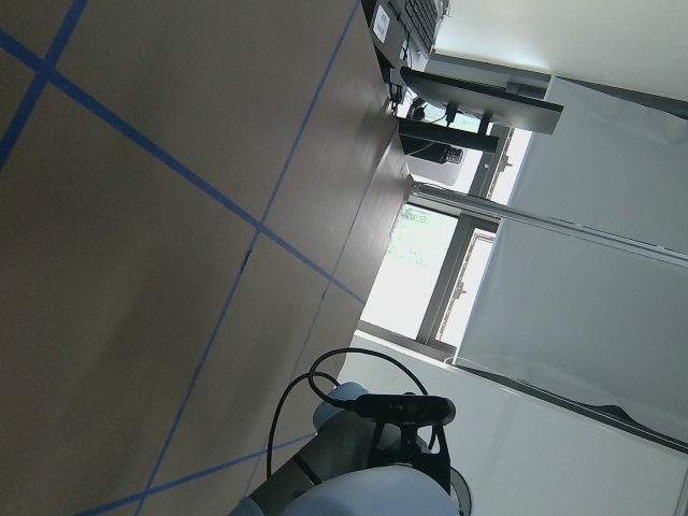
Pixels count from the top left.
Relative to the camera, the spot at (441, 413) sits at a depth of 42.8 cm.
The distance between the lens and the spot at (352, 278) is 124.3 cm.
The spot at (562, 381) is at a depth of 243.5 cm.
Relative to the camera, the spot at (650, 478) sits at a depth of 219.0 cm.
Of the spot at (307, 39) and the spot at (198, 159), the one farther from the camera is the spot at (307, 39).
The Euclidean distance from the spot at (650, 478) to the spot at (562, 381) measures 53.3 cm.
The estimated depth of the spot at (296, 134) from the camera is 73.7 cm.
